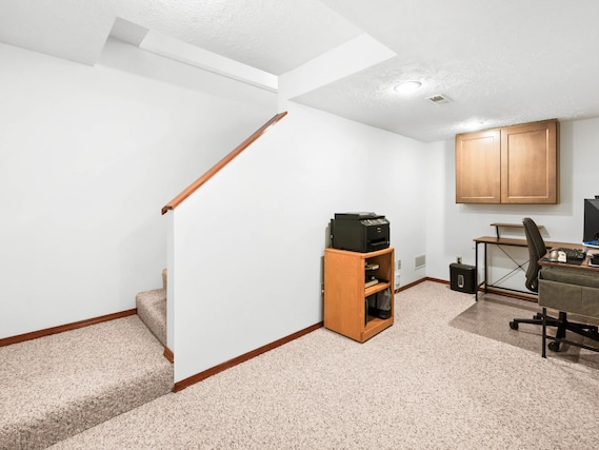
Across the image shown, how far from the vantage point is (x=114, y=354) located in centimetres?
211

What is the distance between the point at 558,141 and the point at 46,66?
5.11 meters

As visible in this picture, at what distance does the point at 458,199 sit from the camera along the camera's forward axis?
4221mm

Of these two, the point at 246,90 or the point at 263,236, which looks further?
the point at 246,90

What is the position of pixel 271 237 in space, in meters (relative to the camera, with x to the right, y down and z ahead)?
(-0.25, 0.11, 2.63)

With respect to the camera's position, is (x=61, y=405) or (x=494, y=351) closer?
(x=61, y=405)

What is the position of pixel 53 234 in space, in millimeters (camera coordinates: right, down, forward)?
(-1961, 76, 2380)

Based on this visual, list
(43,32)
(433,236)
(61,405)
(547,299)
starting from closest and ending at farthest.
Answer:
(61,405) → (43,32) → (547,299) → (433,236)

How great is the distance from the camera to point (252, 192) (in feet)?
8.07

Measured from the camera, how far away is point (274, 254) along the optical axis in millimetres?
2661

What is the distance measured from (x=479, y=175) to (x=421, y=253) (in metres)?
1.42

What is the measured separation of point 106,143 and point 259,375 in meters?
2.29

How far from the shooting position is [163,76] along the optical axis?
2.88m

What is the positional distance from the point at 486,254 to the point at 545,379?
2350mm

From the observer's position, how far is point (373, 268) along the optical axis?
2.98m

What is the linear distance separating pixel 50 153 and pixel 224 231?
150 cm

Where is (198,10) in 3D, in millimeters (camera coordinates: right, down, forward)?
(-633, -1341, 1885)

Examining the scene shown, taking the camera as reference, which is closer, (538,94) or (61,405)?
(61,405)

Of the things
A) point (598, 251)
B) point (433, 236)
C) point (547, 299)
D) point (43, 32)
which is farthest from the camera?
point (433, 236)

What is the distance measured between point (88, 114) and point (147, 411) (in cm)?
230

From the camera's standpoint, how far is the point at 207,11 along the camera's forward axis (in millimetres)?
1904

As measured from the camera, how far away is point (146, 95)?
110 inches

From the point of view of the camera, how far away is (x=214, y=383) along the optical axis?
6.98ft
